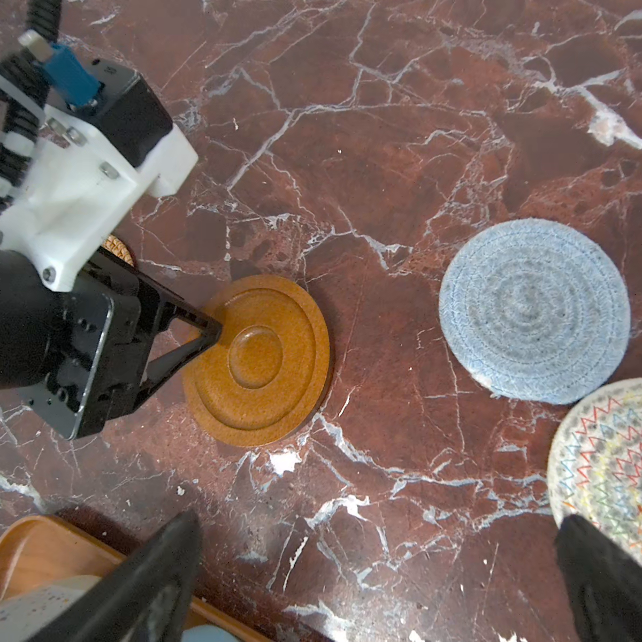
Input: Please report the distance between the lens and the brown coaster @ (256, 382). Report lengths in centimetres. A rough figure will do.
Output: 25 centimetres
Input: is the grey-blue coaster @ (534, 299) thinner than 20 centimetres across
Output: yep
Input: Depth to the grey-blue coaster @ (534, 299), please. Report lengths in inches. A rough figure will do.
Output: 9 inches
